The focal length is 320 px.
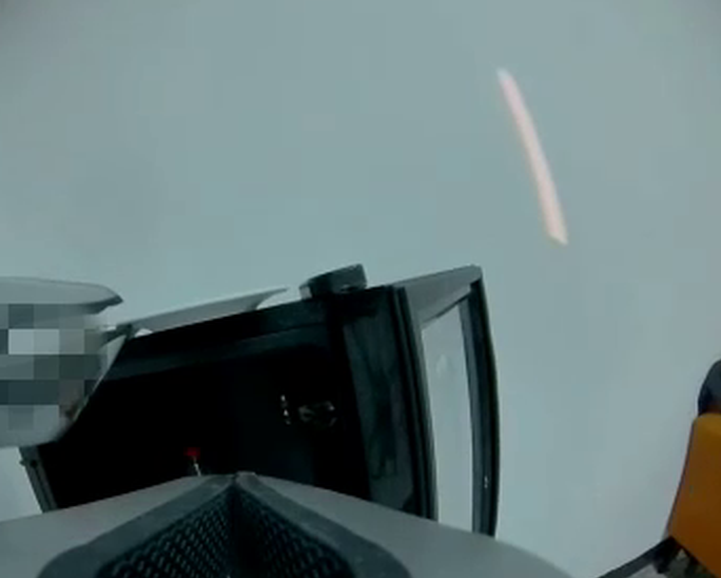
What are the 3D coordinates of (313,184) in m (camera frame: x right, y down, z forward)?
(-0.079, -0.191, 0.578)

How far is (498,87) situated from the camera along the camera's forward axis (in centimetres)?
62.9

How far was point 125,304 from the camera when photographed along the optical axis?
0.524m

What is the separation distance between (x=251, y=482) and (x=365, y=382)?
0.116 meters

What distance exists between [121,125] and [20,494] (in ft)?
3.217

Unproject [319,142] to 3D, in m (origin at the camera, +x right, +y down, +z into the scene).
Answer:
(-0.063, -0.272, 0.579)

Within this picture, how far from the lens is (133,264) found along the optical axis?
52.6cm

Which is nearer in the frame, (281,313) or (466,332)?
(281,313)

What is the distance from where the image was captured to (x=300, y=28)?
574mm

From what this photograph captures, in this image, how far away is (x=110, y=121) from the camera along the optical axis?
514 millimetres

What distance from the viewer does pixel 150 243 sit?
0.532 meters

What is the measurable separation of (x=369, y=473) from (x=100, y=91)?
877mm

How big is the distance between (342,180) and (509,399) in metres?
0.513

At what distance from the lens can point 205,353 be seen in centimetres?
22.0

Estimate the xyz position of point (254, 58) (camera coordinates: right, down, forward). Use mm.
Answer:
(-178, -478, 562)

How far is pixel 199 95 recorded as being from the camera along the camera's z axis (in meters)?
0.545

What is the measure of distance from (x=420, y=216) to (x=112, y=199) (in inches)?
24.19

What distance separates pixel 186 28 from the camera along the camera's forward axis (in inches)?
21.28

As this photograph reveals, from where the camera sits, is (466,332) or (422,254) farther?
(422,254)

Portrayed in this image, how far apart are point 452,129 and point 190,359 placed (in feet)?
2.019

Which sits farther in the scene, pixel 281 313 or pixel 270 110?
pixel 270 110
